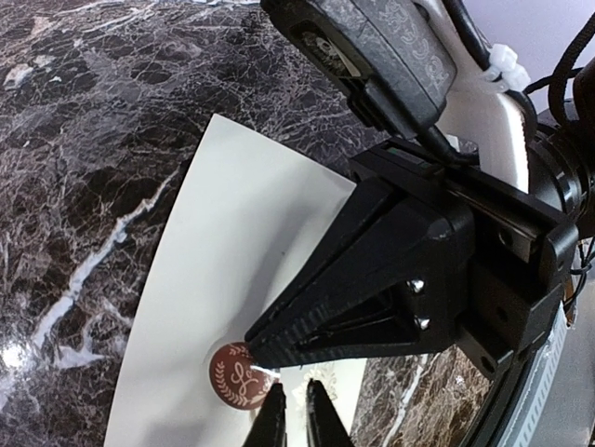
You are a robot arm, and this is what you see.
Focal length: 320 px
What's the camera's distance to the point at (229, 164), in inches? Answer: Around 5.5 inches
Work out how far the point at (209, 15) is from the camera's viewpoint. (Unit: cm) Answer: Around 15.9 centimetres
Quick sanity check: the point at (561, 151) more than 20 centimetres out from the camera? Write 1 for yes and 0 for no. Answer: 0
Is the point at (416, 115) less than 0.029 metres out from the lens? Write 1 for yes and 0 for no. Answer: 0
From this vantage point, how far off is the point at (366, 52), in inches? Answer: Around 2.4 inches
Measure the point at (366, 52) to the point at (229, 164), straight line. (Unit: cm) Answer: Around 9.1 centimetres
